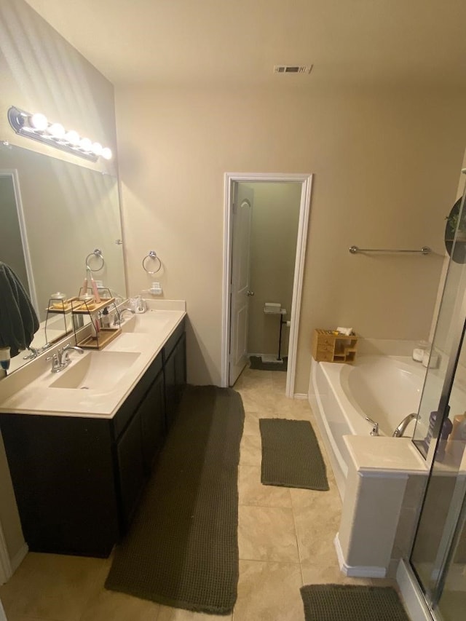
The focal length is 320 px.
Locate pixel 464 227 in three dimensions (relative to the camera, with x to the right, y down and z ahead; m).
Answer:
(1.14, -0.41, 1.60)

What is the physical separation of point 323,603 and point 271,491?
0.65 metres

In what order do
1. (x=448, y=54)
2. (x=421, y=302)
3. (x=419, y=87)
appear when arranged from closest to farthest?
(x=448, y=54) → (x=419, y=87) → (x=421, y=302)

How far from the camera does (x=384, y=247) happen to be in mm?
2668

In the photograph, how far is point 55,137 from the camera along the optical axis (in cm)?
177

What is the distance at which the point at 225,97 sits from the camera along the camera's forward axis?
248cm

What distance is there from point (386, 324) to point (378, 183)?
46.5 inches

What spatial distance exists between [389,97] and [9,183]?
2.56 metres

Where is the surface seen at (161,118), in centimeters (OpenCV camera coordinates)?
(-56, -151, 255)

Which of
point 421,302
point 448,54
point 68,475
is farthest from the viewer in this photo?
point 421,302

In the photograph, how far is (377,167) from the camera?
99.0 inches

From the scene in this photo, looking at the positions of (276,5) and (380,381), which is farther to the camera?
(380,381)

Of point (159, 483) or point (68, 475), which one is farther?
point (159, 483)

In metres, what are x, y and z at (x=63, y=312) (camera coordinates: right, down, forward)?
(-0.98, 0.01, 1.87)

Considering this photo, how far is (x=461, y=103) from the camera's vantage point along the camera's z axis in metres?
2.37

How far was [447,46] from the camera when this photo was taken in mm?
1806

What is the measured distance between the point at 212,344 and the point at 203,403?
544 millimetres

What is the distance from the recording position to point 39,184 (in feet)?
5.70

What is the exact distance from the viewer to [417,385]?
262cm

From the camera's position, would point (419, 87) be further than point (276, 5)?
Yes

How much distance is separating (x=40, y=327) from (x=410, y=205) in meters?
2.74

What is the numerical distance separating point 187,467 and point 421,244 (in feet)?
8.12

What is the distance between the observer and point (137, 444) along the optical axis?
1.78 meters
